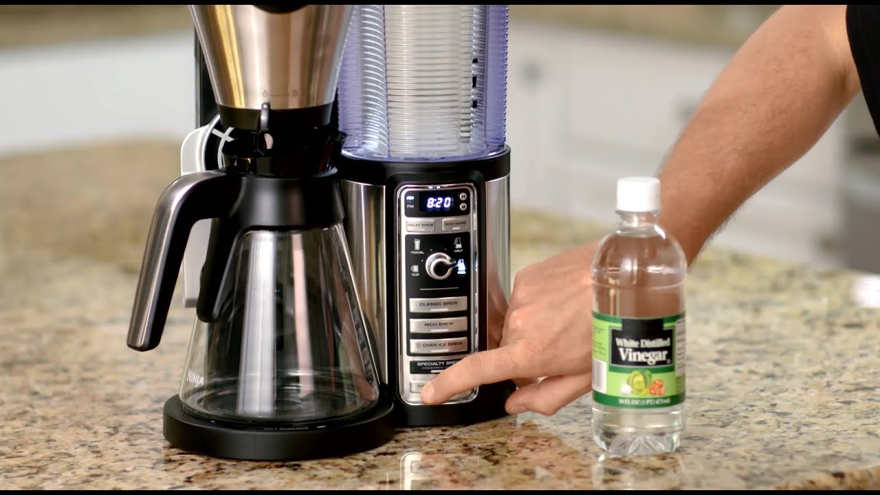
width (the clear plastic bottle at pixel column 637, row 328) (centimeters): 6.3
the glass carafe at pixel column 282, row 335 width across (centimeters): 15.6
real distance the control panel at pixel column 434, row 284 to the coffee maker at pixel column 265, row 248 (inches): 5.1
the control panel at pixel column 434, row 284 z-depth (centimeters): 138.3
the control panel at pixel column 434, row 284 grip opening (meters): 0.058
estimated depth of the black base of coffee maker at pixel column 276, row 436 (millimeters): 1330
